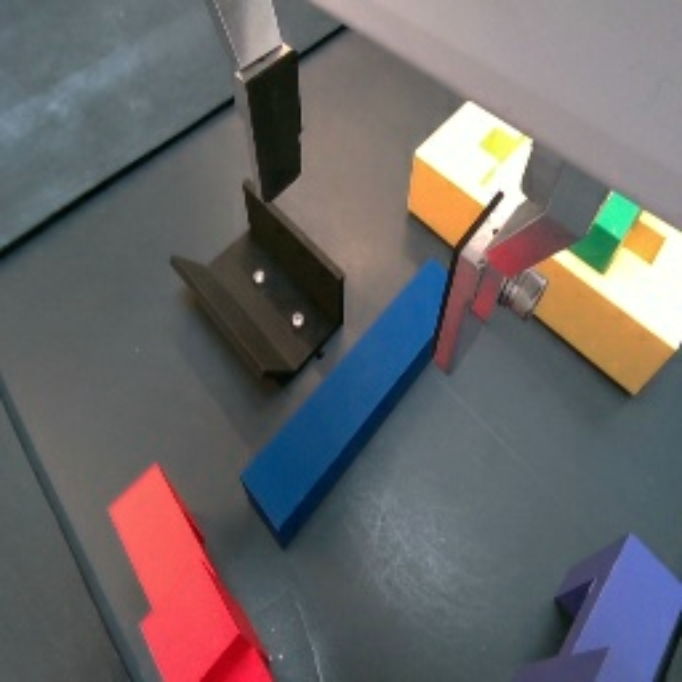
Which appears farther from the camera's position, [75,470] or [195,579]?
[75,470]

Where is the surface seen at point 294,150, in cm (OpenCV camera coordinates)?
(-1.5, -5.4, 15.7)

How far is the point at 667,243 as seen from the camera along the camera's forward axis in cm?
32.4

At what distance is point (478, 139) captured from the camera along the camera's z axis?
0.38m

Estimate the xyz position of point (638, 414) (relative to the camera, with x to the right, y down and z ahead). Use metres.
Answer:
(0.239, 0.043, 0.323)

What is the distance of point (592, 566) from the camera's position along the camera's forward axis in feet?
0.78

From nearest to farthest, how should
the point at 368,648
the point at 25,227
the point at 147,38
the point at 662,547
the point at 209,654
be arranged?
the point at 209,654
the point at 368,648
the point at 662,547
the point at 25,227
the point at 147,38

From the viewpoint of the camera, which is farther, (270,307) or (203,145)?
(203,145)

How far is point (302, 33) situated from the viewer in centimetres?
53.9

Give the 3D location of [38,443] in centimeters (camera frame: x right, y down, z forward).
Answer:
(-22.2, 5.8, 31.1)

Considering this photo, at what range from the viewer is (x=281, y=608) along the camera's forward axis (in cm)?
26.3

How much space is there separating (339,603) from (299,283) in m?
0.20

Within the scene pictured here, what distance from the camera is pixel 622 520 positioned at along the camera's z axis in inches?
11.33

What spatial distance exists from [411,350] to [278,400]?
0.351 feet

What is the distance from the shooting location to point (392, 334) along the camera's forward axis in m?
0.31

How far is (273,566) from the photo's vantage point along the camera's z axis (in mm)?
275

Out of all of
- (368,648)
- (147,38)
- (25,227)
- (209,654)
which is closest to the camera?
(209,654)

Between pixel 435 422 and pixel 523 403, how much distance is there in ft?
0.24

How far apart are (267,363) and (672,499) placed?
30.0 centimetres

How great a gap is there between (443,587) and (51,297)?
0.37m

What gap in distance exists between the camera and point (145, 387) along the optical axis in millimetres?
331

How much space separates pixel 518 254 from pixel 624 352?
0.893 feet

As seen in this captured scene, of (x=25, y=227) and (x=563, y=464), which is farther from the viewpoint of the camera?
(x=25, y=227)
